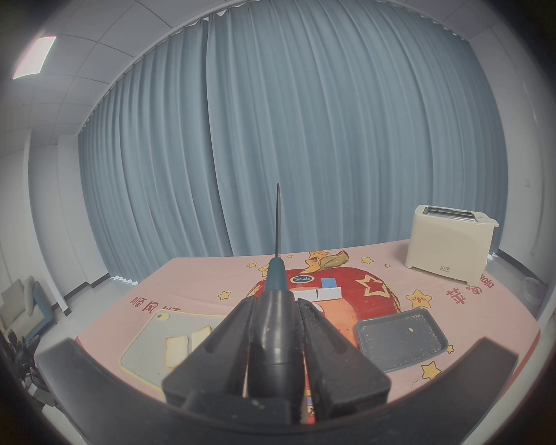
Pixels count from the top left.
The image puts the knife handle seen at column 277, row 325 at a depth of 6 centimetres.
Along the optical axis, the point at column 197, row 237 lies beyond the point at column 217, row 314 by 88 centimetres.
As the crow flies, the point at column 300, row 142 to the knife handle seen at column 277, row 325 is 96 centimetres.
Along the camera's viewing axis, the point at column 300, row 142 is 85 centimetres out.
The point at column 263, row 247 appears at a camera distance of 111 centimetres.
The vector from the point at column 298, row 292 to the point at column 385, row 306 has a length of 20 centimetres.
